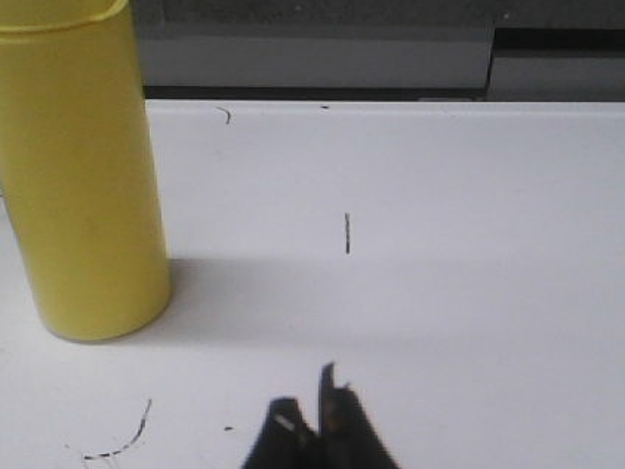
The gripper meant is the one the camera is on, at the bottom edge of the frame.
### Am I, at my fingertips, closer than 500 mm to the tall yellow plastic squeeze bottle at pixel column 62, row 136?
yep

